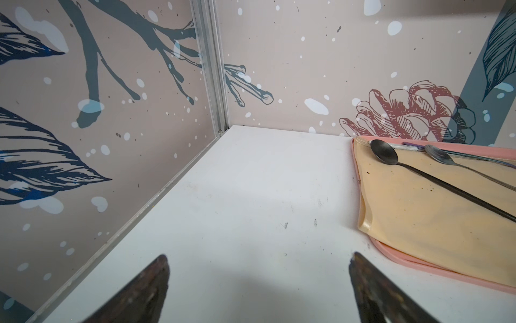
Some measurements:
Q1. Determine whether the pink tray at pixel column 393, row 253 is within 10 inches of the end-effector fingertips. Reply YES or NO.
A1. YES

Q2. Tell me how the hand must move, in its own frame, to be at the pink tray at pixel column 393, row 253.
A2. right by 5.7 inches, then down by 3.3 inches, then forward by 2.6 inches

